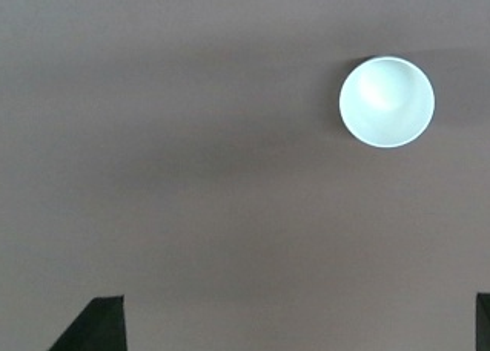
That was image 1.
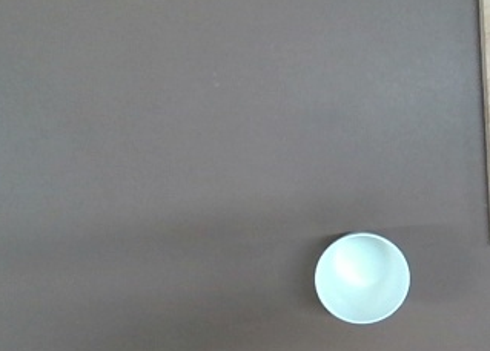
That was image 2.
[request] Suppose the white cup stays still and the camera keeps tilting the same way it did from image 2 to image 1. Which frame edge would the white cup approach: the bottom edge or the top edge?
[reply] the top edge
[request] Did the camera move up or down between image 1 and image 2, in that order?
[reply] up
